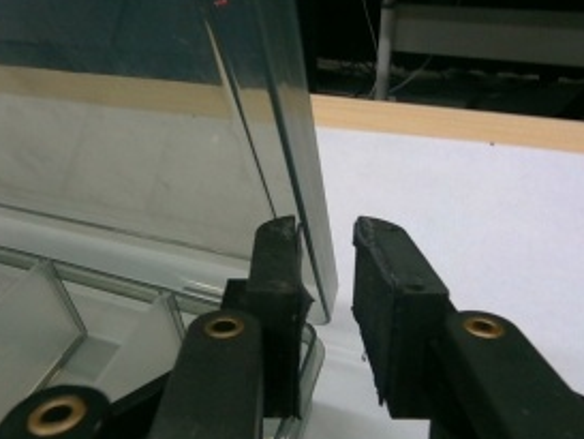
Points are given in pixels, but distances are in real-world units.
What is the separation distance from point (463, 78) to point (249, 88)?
6.662 feet

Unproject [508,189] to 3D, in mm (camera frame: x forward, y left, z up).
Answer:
(248, -115, 16)

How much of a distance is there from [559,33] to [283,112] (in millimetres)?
1558

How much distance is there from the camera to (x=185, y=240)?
16.6 cm

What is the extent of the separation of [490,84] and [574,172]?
177.1 centimetres

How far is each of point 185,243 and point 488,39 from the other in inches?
58.65

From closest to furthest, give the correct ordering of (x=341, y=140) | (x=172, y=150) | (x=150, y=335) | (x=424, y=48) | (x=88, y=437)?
(x=88, y=437), (x=172, y=150), (x=150, y=335), (x=341, y=140), (x=424, y=48)

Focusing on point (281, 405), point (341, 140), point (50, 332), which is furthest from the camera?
point (341, 140)

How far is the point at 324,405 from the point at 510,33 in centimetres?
149.9

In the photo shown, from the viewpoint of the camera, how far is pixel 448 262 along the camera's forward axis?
209 millimetres

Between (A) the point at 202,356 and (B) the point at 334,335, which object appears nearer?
(A) the point at 202,356

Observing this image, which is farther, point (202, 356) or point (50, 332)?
point (50, 332)

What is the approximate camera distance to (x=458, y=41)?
1.432 meters

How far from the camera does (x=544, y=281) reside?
197 mm

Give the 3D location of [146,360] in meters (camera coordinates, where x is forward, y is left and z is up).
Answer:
(0.136, 0.043, -0.042)

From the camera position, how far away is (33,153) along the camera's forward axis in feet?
0.481

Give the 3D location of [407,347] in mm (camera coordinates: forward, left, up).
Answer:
(78, -19, -22)

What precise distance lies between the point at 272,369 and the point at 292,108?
47 millimetres

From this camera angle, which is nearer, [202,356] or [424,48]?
[202,356]

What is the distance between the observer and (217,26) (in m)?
0.076

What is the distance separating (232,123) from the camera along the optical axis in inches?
3.61

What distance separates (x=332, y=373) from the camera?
0.552 feet

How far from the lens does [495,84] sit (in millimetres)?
1829
